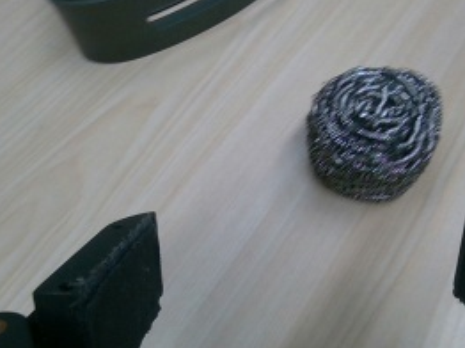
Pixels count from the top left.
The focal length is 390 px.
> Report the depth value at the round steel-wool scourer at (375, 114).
0.156 m
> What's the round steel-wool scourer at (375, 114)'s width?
0.053 m
